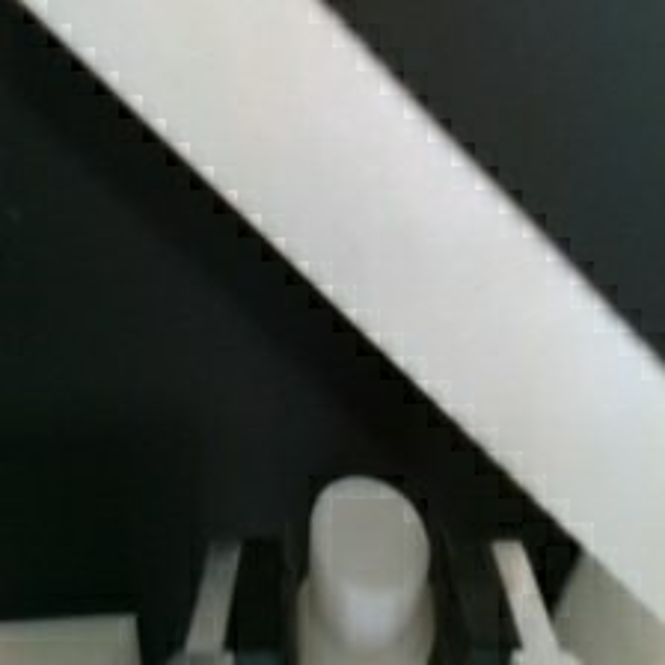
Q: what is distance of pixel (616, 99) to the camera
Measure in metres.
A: 0.098
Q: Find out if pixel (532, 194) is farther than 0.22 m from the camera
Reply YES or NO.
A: NO.
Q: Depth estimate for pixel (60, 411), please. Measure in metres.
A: 0.113
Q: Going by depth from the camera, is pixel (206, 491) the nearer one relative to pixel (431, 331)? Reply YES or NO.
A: NO.
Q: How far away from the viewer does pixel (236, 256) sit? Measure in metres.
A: 0.106
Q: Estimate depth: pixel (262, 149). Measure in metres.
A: 0.073
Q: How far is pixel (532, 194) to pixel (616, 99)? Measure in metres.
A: 0.019
